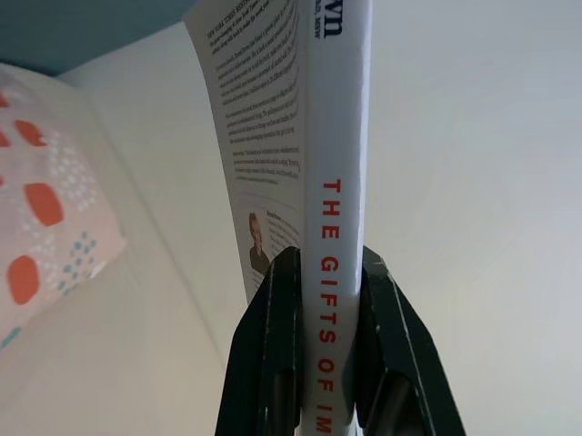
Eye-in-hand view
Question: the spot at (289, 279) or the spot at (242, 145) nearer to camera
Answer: The spot at (289, 279)

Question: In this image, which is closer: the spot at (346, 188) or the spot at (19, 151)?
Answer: The spot at (346, 188)

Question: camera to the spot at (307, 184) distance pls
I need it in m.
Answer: 0.072m

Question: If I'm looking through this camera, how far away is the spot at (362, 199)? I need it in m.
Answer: 0.074m

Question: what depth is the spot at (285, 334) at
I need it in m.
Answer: 0.066m

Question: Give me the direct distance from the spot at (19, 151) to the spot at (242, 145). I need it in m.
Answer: 0.462m

